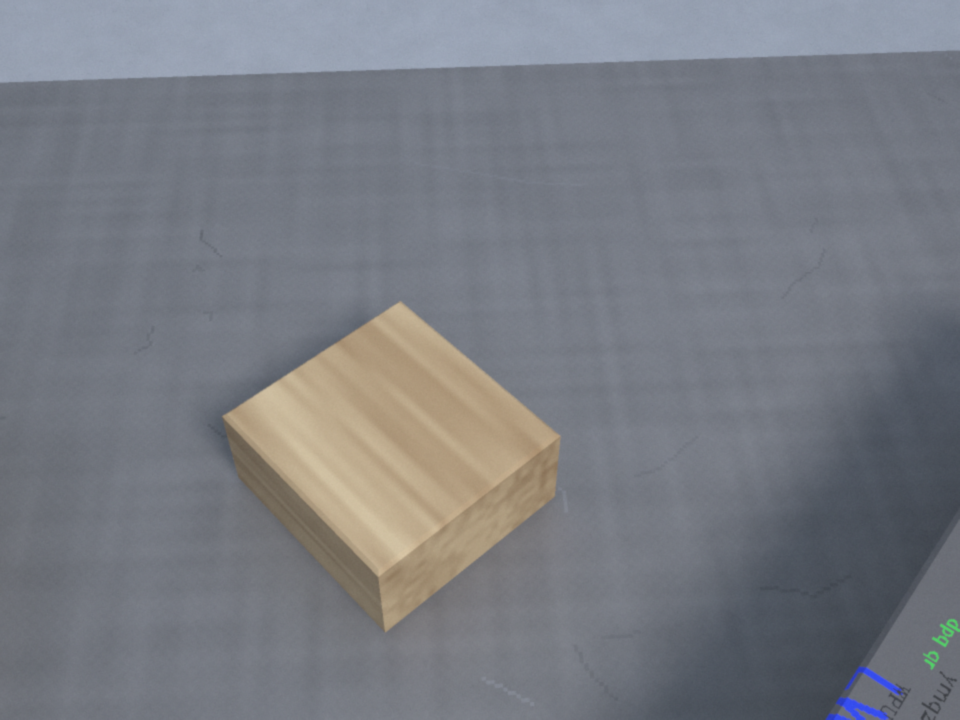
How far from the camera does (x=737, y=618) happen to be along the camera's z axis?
0.200 metres

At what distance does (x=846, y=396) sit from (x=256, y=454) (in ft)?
0.375

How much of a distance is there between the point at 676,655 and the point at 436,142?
0.451 feet

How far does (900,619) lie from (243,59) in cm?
143.9

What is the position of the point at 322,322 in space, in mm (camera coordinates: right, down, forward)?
(-32, -8, 242)

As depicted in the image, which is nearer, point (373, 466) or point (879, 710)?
point (879, 710)

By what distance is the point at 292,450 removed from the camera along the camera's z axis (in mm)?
197

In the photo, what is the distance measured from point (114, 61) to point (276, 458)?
141.2 centimetres

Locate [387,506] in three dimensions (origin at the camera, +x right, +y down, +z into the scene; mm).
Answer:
(-15, 24, 190)

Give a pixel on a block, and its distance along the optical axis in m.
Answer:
(393, 461), 0.195 m

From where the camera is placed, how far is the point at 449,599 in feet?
0.661

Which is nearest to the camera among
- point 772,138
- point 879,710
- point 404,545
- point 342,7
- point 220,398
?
point 879,710

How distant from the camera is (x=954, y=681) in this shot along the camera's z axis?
5.91 inches

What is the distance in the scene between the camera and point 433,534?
18.7 centimetres

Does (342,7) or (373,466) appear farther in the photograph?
(342,7)

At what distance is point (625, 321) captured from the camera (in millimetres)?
243

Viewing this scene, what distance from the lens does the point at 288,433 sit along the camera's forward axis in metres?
0.199

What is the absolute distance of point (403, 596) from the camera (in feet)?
0.634
